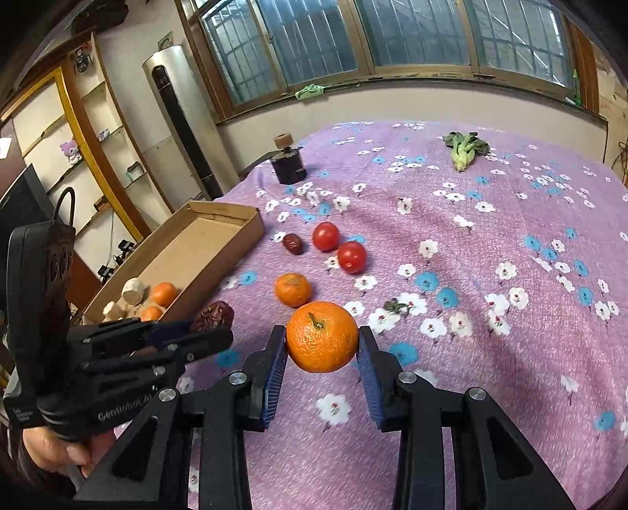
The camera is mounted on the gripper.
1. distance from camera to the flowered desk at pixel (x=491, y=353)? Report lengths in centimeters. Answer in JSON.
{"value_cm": 13.5}
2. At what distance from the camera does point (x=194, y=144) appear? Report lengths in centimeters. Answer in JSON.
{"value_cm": 150.5}
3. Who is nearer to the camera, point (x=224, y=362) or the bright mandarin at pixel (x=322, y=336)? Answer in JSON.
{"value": "bright mandarin at pixel (x=322, y=336)"}
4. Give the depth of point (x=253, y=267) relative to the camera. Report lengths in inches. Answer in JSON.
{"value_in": 11.2}
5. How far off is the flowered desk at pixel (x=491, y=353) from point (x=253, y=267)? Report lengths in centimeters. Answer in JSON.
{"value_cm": 26.1}
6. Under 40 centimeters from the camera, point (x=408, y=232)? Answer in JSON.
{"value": true}
